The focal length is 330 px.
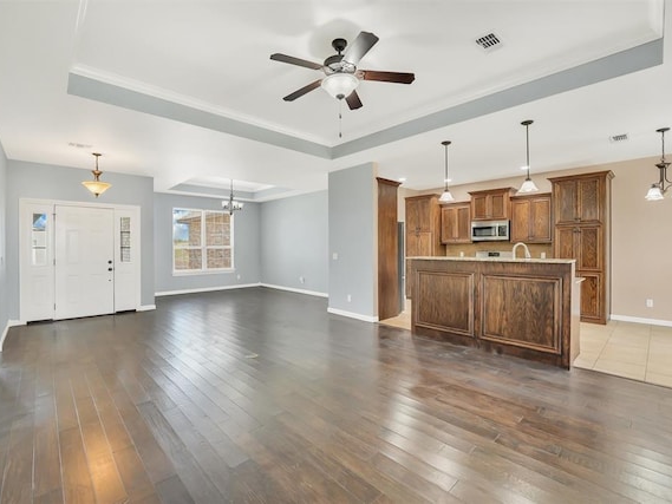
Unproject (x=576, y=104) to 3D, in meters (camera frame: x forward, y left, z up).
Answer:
(3.61, -2.54, 1.56)

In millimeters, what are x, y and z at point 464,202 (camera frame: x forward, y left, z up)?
(7990, -3030, 1173)

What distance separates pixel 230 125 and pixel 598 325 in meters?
6.61

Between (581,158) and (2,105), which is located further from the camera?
(581,158)

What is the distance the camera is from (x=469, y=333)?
4.48 m

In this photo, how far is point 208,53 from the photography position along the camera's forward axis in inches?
117

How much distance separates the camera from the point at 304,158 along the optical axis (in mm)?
5581

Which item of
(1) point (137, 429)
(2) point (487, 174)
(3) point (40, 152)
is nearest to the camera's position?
(1) point (137, 429)

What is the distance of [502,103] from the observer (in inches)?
146

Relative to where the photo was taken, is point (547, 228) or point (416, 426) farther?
point (547, 228)

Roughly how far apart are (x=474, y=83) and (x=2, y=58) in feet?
14.1

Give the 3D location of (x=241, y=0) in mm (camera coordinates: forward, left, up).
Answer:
(2379, 686, 1818)

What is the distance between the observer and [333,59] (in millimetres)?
2642

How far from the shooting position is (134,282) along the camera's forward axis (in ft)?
22.0

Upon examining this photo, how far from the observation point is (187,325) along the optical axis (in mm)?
5558

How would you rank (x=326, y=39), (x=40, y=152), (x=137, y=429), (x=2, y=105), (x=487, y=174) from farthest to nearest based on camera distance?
(x=487, y=174) → (x=40, y=152) → (x=2, y=105) → (x=326, y=39) → (x=137, y=429)

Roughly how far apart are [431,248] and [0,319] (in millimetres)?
7940

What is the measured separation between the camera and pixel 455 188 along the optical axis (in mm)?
8394

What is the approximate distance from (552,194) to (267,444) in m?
6.71

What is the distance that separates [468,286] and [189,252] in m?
7.85

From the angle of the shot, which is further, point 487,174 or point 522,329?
point 487,174

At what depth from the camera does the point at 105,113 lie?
358 centimetres

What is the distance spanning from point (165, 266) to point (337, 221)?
5442 mm
